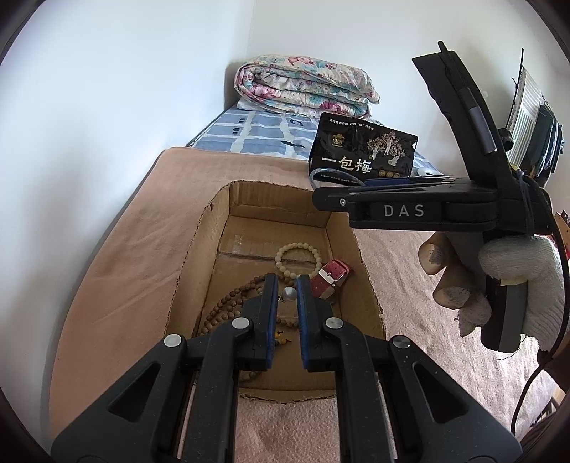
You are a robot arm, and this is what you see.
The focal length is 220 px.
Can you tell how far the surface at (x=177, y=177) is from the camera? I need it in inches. 15.5in
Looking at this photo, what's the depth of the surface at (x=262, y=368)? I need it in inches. 2.6in
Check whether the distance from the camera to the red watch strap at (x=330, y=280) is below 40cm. yes
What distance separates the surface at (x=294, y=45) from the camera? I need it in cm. 109.6cm
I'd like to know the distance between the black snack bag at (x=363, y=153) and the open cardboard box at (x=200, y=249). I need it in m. 0.378m
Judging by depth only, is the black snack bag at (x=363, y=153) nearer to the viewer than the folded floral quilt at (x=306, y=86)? yes
